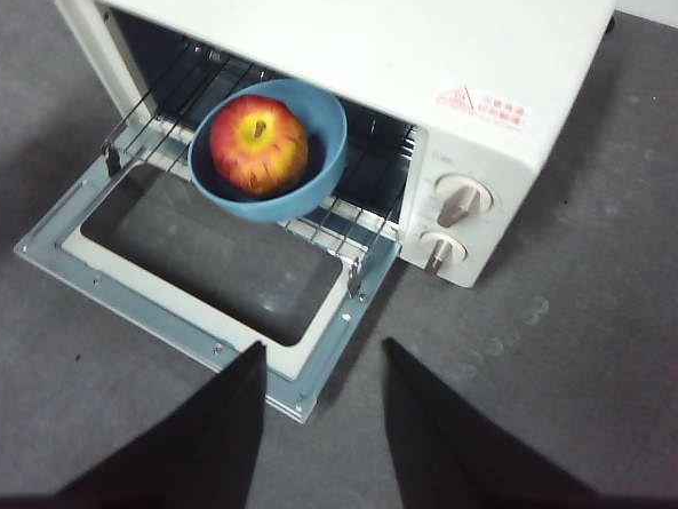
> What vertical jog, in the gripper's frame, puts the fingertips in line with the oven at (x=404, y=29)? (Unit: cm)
7.4 centimeters up
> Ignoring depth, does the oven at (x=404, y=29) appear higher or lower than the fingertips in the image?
higher
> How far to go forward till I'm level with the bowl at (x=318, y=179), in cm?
23.0 centimeters
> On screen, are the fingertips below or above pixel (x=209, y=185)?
below
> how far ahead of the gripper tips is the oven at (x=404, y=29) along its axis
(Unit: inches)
9.3 inches
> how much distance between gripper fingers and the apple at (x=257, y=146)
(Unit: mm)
255 millimeters
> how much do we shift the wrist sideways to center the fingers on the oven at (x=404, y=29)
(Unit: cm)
5.0 centimeters right
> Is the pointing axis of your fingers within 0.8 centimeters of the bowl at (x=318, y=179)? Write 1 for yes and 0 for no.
0
